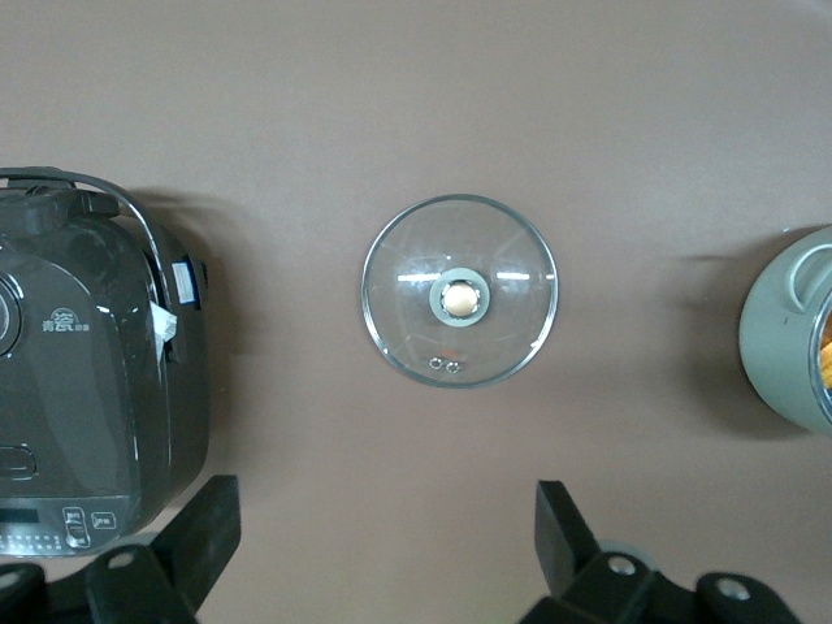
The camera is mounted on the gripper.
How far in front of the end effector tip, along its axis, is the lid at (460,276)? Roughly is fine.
43 cm

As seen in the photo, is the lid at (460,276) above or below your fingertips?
above

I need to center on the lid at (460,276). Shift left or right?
right

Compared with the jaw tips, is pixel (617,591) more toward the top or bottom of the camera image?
bottom

